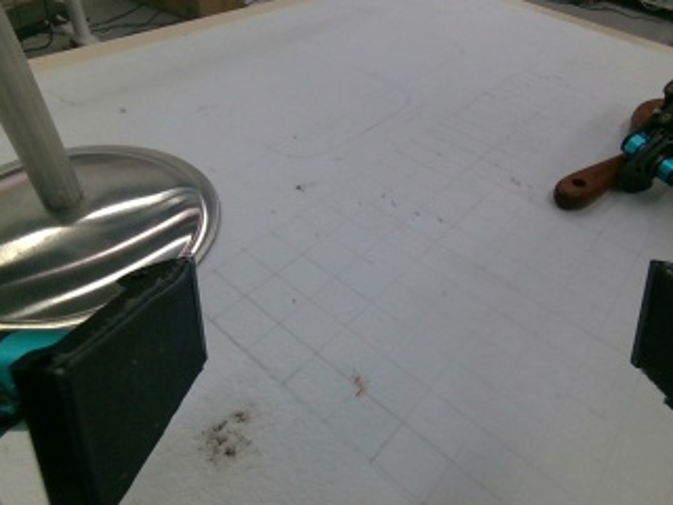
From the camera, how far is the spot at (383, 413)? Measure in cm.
18.6 cm

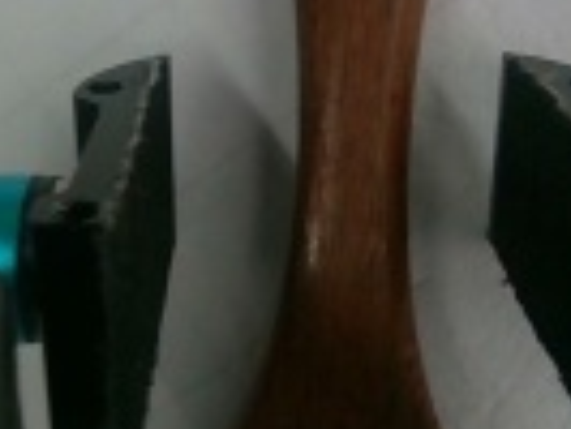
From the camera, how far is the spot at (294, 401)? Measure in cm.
8.6 cm

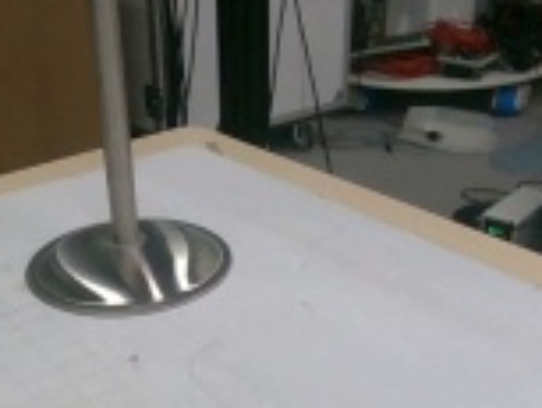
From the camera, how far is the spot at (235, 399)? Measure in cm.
40.4 cm

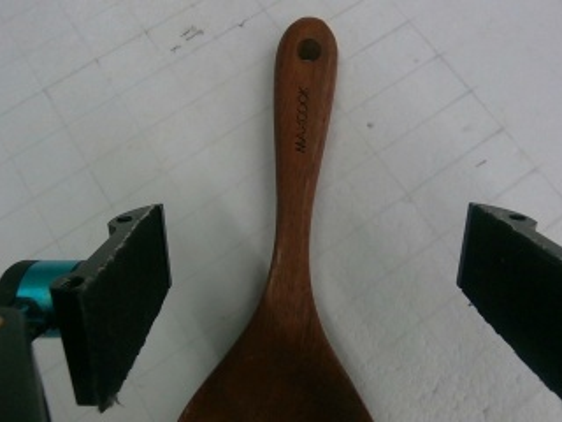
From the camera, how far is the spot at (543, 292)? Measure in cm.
7.3 cm

